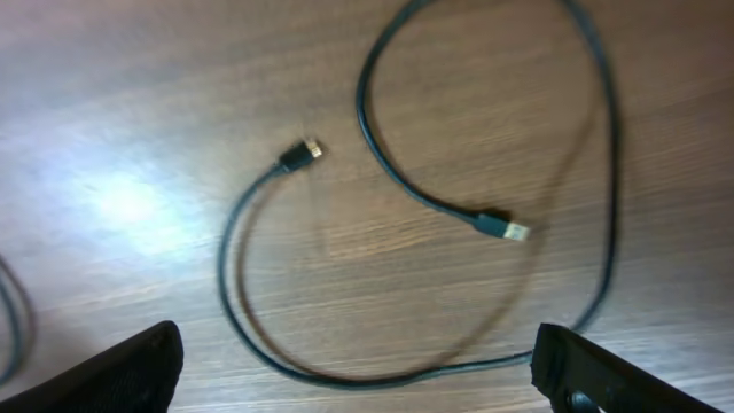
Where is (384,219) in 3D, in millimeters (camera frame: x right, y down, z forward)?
(15, 9, 251)

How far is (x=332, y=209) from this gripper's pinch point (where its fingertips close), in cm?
16.4

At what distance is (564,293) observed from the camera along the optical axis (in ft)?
0.794

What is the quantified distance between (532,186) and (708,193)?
0.346 ft

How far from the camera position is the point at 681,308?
23.5 cm

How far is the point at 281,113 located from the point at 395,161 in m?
0.084

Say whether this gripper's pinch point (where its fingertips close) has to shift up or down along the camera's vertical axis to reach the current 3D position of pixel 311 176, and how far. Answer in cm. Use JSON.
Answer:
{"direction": "up", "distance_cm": 5.5}

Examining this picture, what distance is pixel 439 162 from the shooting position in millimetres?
245

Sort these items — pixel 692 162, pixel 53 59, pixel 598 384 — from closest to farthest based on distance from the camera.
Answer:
pixel 598 384 → pixel 692 162 → pixel 53 59

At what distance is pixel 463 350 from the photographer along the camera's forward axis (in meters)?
0.252

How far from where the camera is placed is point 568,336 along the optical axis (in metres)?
0.083

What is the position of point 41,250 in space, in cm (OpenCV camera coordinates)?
(-24.5, 3.4, 28.0)

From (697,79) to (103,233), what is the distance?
0.412 m

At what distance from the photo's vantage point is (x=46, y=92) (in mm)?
270

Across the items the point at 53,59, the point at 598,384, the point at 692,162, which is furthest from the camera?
the point at 53,59

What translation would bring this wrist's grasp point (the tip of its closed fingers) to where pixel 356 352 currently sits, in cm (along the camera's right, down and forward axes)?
(-0.5, 6.8, 16.5)

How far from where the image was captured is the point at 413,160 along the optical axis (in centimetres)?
24.6

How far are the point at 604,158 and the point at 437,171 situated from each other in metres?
0.105

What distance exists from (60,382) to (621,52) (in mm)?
297

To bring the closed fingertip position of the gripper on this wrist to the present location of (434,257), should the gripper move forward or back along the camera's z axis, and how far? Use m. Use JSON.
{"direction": "forward", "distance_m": 0.155}

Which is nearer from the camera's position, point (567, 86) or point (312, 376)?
point (567, 86)

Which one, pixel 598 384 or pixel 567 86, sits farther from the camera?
pixel 567 86

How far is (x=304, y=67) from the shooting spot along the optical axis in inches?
9.83

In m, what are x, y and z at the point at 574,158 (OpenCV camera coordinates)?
(0.134, -0.030, 0.236)

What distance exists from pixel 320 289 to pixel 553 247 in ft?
0.517

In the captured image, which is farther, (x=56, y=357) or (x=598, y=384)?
(x=56, y=357)

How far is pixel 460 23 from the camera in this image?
0.237 m
